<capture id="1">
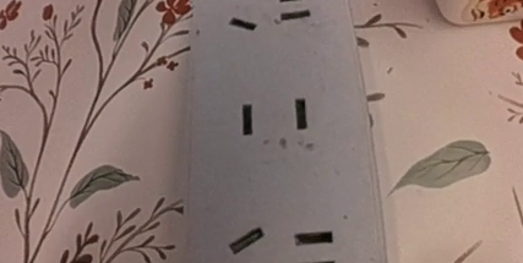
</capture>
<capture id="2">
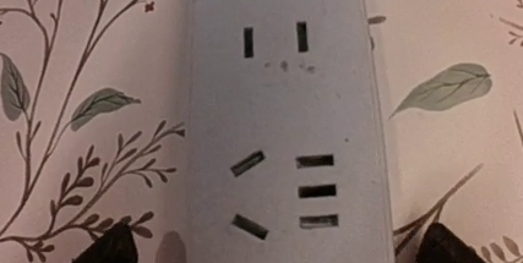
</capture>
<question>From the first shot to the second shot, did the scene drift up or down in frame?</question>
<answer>up</answer>
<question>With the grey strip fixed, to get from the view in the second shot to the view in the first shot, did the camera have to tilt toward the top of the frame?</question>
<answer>yes</answer>
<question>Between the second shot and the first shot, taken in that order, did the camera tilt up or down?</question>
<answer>up</answer>
